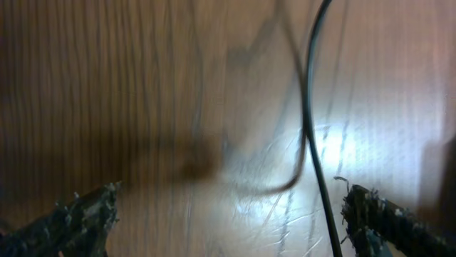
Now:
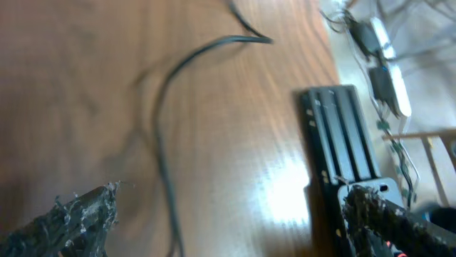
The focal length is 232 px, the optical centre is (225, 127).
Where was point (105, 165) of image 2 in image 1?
[229, 57]
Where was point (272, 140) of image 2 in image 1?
[429, 74]
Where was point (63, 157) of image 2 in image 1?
[180, 33]
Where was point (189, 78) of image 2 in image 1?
out of view
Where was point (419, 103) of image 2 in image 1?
out of view
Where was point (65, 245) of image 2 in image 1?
on the gripper
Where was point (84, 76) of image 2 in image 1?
out of view
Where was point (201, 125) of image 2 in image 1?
[352, 31]
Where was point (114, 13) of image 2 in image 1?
out of view
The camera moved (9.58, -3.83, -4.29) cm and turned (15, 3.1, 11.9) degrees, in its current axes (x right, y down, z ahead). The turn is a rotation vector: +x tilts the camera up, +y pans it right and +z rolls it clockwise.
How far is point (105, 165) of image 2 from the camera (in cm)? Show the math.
In image 1: (229, 57)
Lens distortion: small
Without the rotation = (229, 57) rotated by (-15, -3.1, -11.9) degrees = (209, 121)
Disparity in x = 209 - 105 = 104 px
Pixels from centre = 209 - 225 = -16 px
Depth = (focal length * move right - pixels from centre * move ahead) / disparity = (232 * 9.58 - (-16) * (-4.29)) / 104 = (2222.56 - 68.64) / 104 = 2153.92 / 104 = 20.7 cm
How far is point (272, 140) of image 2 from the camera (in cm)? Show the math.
In image 1: (429, 74)
Lens distortion: small
Without the rotation = (429, 74) rotated by (-15, -3.1, -11.9) degrees = (392, 100)
Disparity in x = 392 - 272 = 120 px
Pixels from centre = 392 - 225 = 167 px
Depth = (focal length * move right - pixels from centre * move ahead) / disparity = (232 * 9.58 - 167 * (-4.29)) / 120 = (2222.56 - (-716.43)) / 120 = 2938.99 / 120 = 24.5 cm
